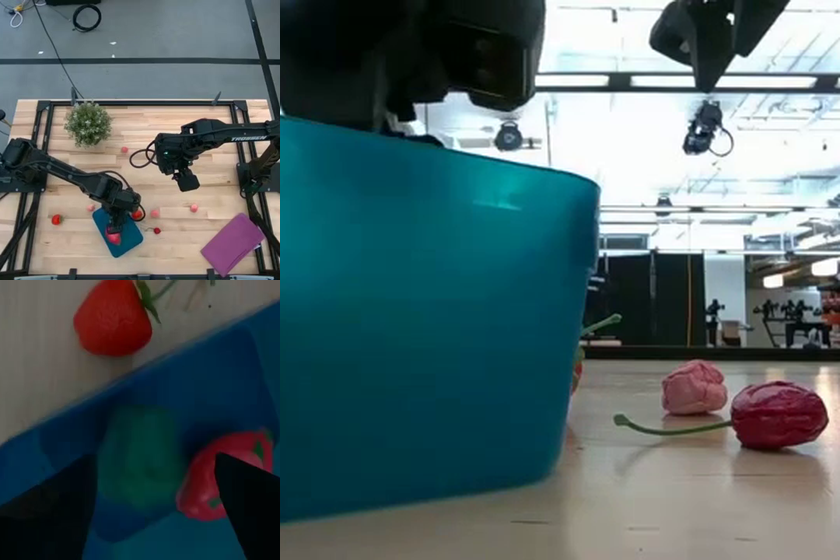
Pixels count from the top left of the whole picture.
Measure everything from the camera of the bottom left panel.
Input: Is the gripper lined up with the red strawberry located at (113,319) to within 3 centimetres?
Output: No
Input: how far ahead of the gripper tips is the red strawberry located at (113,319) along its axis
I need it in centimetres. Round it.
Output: 4 centimetres
